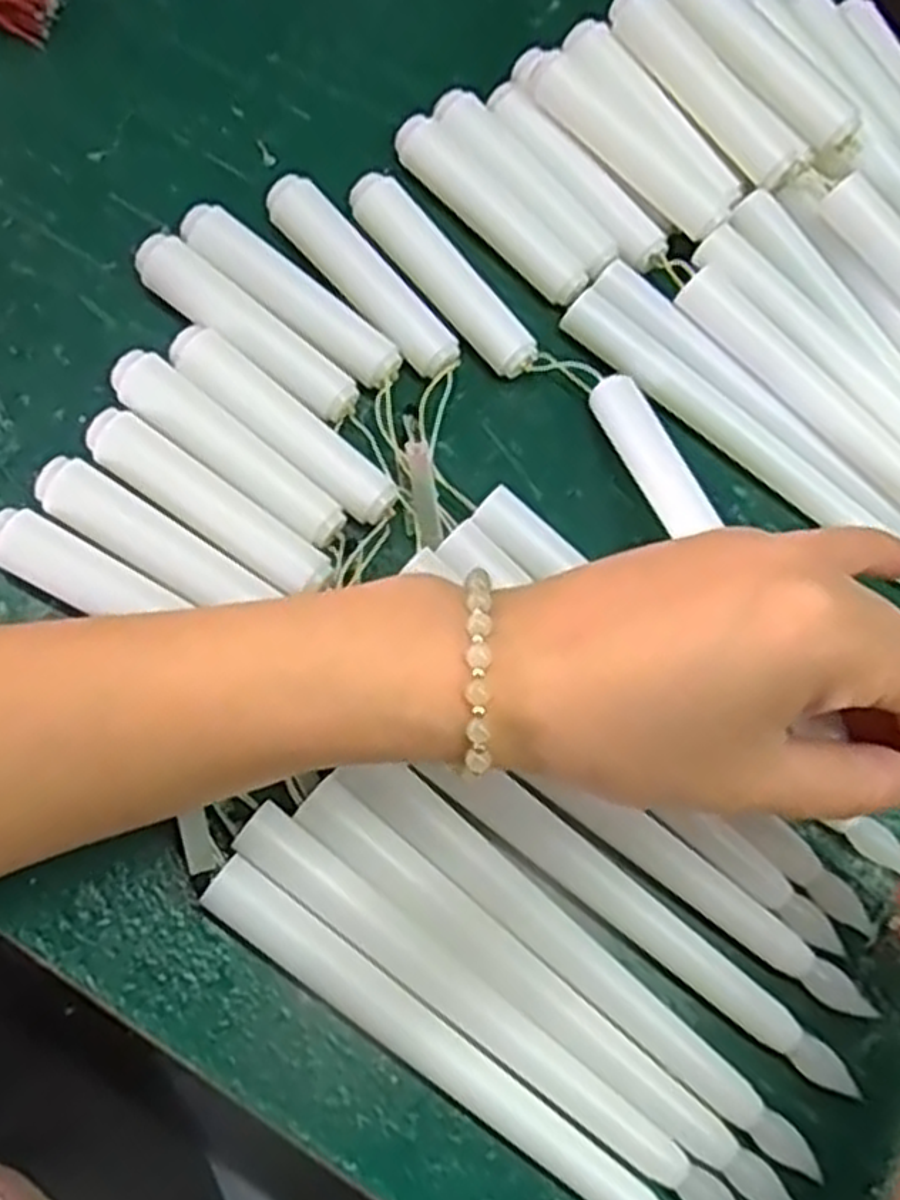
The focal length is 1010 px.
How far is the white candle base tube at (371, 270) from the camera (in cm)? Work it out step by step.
Opposite edges: (275, 183), (447, 369)
Actual span ≈ 8.8 cm
Span in the image = √((447 − 275)² + (369 − 183)²) = 253 px
Depth = focal length × actual span ÷ span in the image = 1010 × 8.8 ÷ 253 = 35.1 cm
